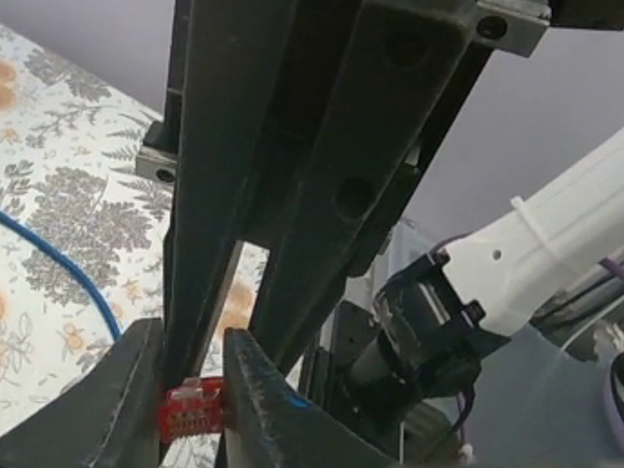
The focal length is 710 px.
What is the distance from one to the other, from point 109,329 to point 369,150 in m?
0.40

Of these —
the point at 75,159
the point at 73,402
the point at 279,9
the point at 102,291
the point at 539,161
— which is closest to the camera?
the point at 73,402

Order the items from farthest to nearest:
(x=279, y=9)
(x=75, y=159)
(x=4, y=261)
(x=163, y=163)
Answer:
(x=75, y=159) > (x=4, y=261) > (x=163, y=163) > (x=279, y=9)

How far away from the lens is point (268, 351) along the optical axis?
0.519 feet

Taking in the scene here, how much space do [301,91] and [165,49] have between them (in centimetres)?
61.9

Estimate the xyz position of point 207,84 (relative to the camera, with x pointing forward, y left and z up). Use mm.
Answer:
(148, 22, 31)

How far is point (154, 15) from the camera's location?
71.3cm

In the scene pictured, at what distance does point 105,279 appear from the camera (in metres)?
0.54

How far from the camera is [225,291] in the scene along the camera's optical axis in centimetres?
16.5

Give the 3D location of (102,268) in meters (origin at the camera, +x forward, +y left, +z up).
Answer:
(0.541, 0.164, -0.027)

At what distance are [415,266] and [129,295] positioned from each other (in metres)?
0.22

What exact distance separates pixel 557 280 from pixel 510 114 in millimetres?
310

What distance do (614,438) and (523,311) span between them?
348 mm

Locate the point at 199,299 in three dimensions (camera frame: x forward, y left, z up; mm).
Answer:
(157, 25, -15)

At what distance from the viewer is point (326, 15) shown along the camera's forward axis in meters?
0.15

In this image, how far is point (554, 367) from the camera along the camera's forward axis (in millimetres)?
806

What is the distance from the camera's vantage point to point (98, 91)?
700 millimetres

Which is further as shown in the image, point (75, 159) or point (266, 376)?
point (75, 159)

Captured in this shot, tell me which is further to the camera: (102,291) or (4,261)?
(102,291)

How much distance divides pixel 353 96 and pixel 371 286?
1.886 feet

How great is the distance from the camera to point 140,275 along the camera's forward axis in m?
0.56

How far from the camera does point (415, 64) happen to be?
0.14m

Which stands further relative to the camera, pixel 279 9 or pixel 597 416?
pixel 597 416
